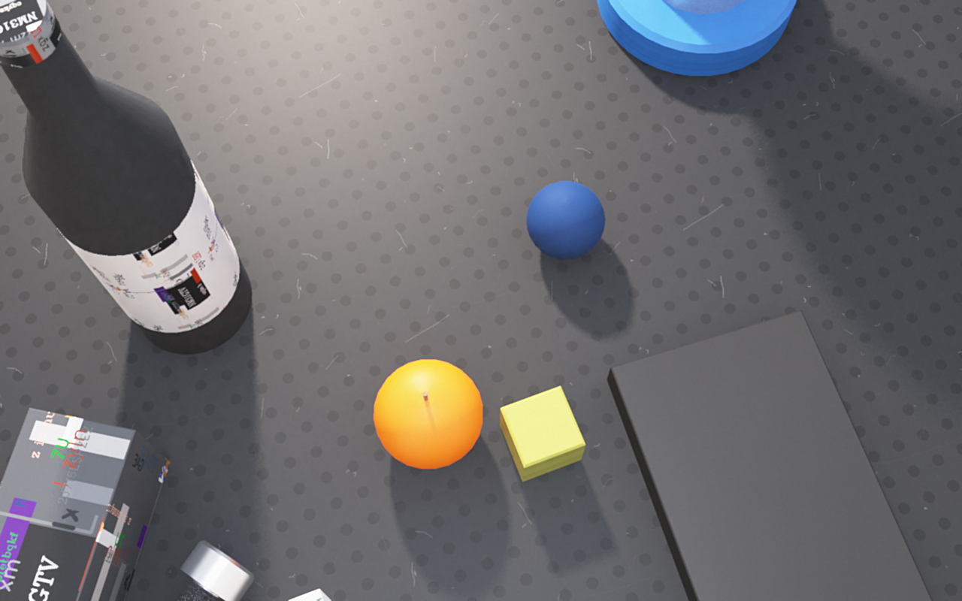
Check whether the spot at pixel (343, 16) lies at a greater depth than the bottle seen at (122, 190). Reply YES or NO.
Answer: YES
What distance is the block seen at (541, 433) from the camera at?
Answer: roughly 65.1 cm
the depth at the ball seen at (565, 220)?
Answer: roughly 69.2 cm
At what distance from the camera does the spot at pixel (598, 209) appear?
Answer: roughly 70.2 cm
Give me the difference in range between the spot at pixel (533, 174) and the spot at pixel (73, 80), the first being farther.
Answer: roughly 27.8 cm
